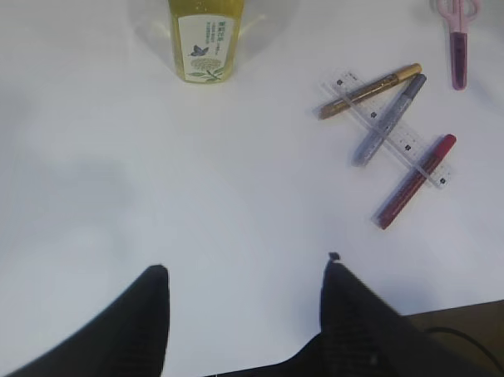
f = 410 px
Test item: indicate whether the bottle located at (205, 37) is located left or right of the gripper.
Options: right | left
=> left
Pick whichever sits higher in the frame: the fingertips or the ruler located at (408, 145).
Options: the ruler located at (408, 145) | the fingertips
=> the ruler located at (408, 145)
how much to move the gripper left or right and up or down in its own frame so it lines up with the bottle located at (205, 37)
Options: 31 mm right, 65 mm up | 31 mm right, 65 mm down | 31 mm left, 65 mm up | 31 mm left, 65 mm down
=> 31 mm left, 65 mm up
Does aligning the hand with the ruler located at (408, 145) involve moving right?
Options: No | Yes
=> Yes
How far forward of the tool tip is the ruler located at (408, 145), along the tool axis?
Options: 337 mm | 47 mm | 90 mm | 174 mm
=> 337 mm
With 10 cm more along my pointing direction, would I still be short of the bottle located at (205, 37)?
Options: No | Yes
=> Yes
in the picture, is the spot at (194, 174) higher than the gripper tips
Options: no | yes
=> yes
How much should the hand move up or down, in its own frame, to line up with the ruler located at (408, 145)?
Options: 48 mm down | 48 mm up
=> 48 mm down
